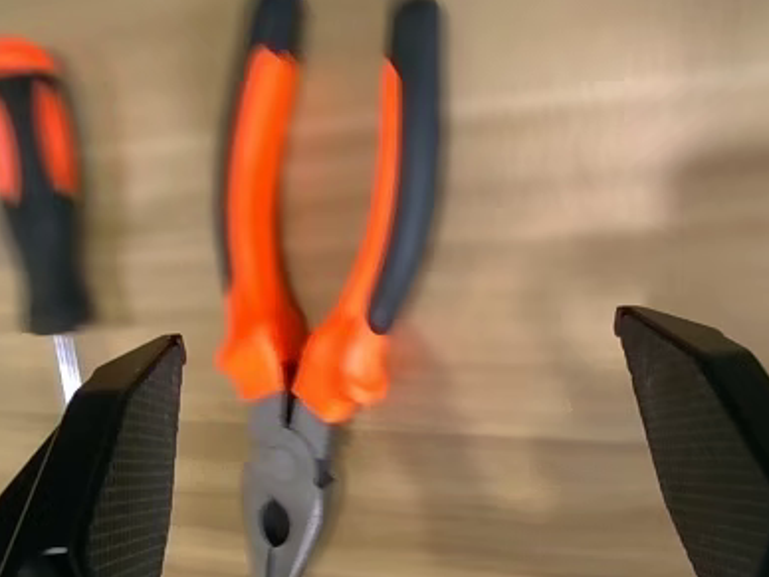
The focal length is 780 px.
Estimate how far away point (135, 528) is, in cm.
9.7
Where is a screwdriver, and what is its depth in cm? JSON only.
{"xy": [24, 129], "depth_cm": 23.5}
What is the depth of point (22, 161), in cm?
23.6
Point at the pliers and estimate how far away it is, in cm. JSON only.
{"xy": [302, 381], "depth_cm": 20.5}
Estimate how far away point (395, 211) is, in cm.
19.2
